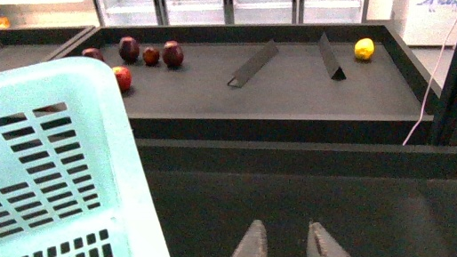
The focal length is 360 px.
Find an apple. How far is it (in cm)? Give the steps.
Pixel: (123, 73)
Edge pixels: (120, 67), (128, 89)
Apparent size = sqrt((128 - 120)^2 + (89 - 67)^2) = 23 px
True size: about 7.4 cm
Distance from the camera = focal length * true size / apparent size = 360 * 7.4 / 23 = 115.8 cm
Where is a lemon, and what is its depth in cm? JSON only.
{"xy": [365, 46], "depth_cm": 123.8}
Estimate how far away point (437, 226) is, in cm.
64.7
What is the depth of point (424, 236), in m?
0.629
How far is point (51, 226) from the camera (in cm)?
37.5
